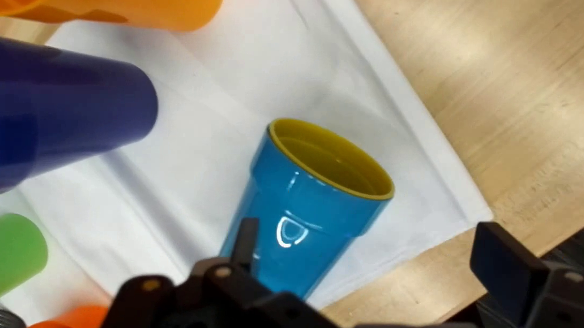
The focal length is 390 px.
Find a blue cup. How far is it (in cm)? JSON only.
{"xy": [305, 214], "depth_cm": 20.5}
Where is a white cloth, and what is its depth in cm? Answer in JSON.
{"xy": [210, 106], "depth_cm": 30.3}
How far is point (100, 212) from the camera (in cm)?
34.7
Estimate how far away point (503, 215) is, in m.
0.273
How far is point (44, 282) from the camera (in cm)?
38.6
